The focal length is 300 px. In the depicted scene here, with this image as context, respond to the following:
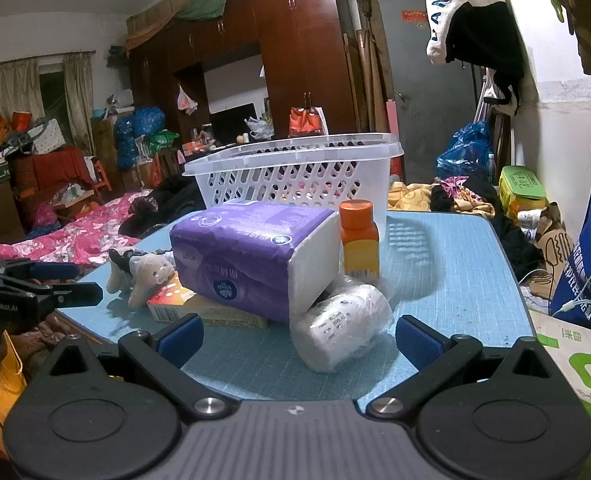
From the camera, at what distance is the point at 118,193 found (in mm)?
3119

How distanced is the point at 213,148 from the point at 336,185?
9.895ft

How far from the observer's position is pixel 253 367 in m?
0.219

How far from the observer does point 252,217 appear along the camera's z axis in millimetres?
245

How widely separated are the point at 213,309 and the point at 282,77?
2.621 meters

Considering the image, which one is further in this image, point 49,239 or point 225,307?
point 49,239

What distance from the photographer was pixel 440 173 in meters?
1.465

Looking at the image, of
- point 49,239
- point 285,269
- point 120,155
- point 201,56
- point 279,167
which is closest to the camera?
point 285,269

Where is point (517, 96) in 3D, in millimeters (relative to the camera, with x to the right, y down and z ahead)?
(1017, -670, 1002)

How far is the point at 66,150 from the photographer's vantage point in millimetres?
2422

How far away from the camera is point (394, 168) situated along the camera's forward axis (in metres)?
2.531

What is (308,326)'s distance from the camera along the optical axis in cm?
19.6

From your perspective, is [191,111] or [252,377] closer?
[252,377]

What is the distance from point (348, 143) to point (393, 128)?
93.74 inches

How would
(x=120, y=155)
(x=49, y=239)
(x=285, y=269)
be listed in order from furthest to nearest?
(x=120, y=155) → (x=49, y=239) → (x=285, y=269)

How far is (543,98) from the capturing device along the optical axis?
768mm

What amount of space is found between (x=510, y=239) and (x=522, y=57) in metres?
0.824

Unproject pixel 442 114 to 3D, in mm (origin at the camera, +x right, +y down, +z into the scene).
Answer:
(1278, -1111, 2280)

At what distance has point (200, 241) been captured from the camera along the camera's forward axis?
0.766ft

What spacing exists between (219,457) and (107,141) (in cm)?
388.8

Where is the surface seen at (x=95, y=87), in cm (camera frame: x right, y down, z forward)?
(-254.8, -195.0, 286.9)

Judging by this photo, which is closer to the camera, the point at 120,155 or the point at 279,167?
the point at 279,167

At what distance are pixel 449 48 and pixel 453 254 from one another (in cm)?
113.5
